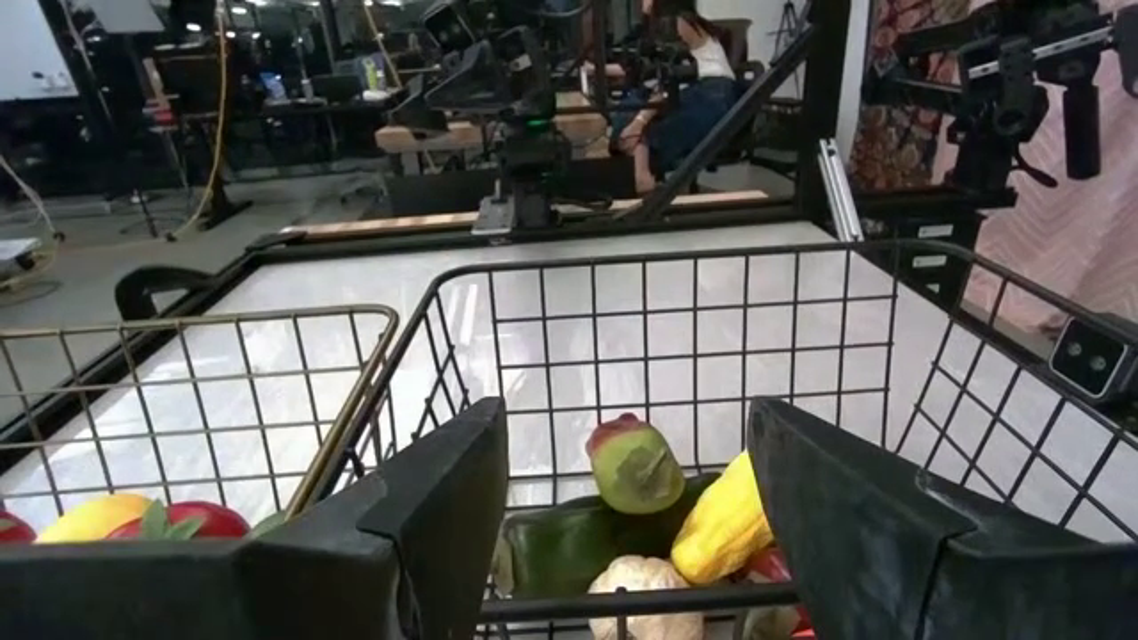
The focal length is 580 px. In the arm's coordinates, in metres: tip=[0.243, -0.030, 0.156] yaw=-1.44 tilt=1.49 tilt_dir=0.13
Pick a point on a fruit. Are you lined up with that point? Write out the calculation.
Fruit: pixel (637, 473)
Where the gripper would land if lowered straight down: below the image
Error right in the image ≈ 0.011 m
Error up in the image ≈ 0.100 m
Image right, in the arm's axes = (cos(yaw), sin(yaw)) = (cos(-1.44), sin(-1.44)) = (0.130, -0.991)
Image up, in the arm's axes = (-sin(yaw), cos(yaw)) = (0.991, 0.130)
Move = error right * image right + error up * image up = 0.011 * (0.130, -0.991) + 0.100 * (0.991, 0.130) = (0.101, 0.002) m
New position = tip + move = (0.243, -0.030) + (0.101, 0.002) = (0.344, -0.028) m
Distance to move = sqrt(0.101^2 + 0.002^2) = 0.101 m
Lined up (within 0.02 m)? 0.101 >= 0.02, so no
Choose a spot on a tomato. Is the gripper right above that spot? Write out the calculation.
Tomato: pixel (223, 523)
Where the gripper would land if lowered straight down: below the image
Error right in the image ≈ -0.163 m
Error up in the image ≈ 0.090 m
Image right, in the arm's axes = (cos(yaw), sin(yaw)) = (cos(-1.44), sin(-1.44)) = (0.130, -0.991)
Image up, in the arm's axes = (-sin(yaw), cos(yaw)) = (0.991, 0.130)
Move = error right * image right + error up * image up = -0.163 * (0.130, -0.991) + 0.090 * (0.991, 0.130) = (0.068, 0.173) m
New position = tip + move = (0.243, -0.030) + (0.068, 0.173) = (0.311, 0.143) m
Distance to move = sqrt(0.068^2 + 0.173^2) = 0.186 m
Lined up (within 0.02 m)? 0.186 >= 0.02, so no
